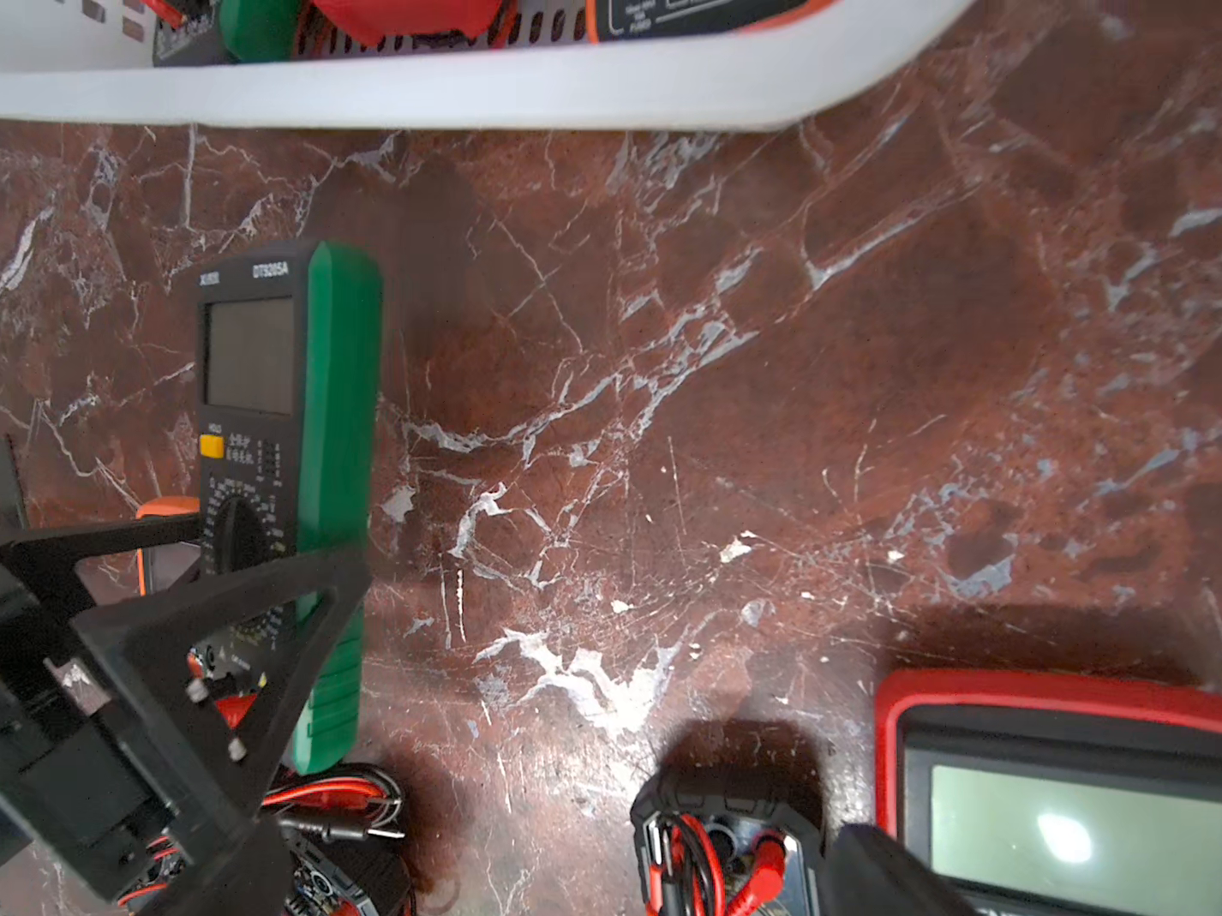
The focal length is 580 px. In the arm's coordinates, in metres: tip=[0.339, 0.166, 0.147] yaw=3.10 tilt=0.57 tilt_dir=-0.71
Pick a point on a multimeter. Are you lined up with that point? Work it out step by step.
Multimeter: pixel (1093, 801)
Going straight down, the gripper lands at: (719, 618)
Error right in the picture ≈ 0.103 m
Error up in the picture ≈ -0.023 m
Picture right, in the arm's axes = (cos(yaw), sin(yaw)) = (cos(3.10), sin(3.10)) = (-0.999, 0.042)
Picture up, in the arm's axes = (-sin(yaw), cos(yaw)) = (-0.042, -0.999)
Move = error right * picture right + error up * picture up = 0.103 * (-0.999, 0.042) + (-0.023) * (-0.042, -0.999) = (-0.102, 0.027) m
Target = tip + move = (0.339, 0.166) + (-0.102, 0.027) = (0.237, 0.193) m
Length of the move = sqrt((-0.102)^2 + 0.027^2) = 0.106 m
Lined up (within 0.02 m)? 0.106 >= 0.02, so no
